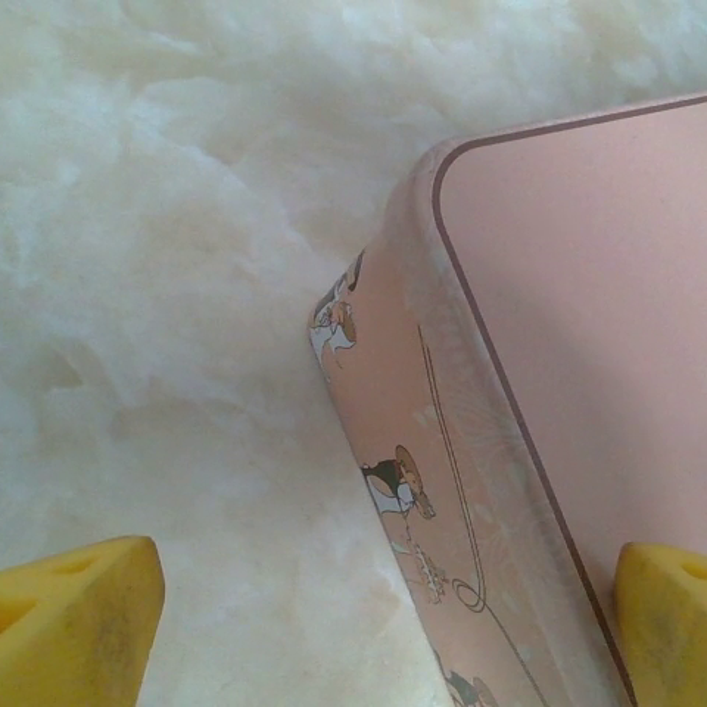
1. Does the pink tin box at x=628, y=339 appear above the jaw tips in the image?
Yes.
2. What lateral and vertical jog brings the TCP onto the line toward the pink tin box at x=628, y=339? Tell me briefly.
You'd go 4.5 centimeters right and 2.8 centimeters up.
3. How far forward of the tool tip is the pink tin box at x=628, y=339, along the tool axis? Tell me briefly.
3.0 centimeters ahead.
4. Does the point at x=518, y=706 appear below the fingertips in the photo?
Yes.
